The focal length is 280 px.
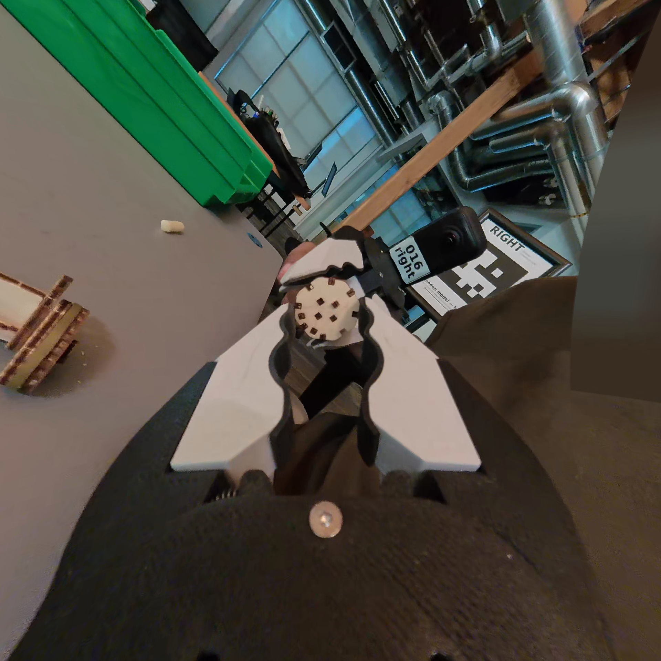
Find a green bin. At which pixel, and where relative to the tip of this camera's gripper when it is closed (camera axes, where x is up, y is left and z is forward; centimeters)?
[150, 96], offset (25.6, 20.8, 16.8)

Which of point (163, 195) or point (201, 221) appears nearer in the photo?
point (163, 195)

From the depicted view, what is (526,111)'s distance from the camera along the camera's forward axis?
6.854 feet

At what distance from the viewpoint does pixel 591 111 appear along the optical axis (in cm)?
177.8

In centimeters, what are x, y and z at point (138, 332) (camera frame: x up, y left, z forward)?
(-0.1, 11.2, 16.2)

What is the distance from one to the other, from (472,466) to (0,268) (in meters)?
0.197

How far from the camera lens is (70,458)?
0.101 metres

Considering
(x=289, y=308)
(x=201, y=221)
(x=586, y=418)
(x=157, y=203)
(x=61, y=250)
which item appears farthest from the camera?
(x=201, y=221)

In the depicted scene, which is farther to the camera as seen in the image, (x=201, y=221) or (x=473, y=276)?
(x=473, y=276)

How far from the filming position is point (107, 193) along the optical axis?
223 mm

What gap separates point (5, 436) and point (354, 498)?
0.387 ft

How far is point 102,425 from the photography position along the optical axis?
0.382 feet

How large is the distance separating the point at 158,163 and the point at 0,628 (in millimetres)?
429

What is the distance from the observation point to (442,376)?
0.087 meters

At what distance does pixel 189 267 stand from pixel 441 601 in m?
0.275

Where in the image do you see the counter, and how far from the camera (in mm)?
(107,171), 246 mm

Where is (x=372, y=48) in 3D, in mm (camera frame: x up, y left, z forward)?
(4060, -608, 3996)

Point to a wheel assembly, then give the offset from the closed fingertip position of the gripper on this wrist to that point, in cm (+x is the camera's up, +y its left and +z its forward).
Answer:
(34, 334), offset (-1.6, 9.5, -6.4)

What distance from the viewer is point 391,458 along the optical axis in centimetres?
6.9

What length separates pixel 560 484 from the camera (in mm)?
161
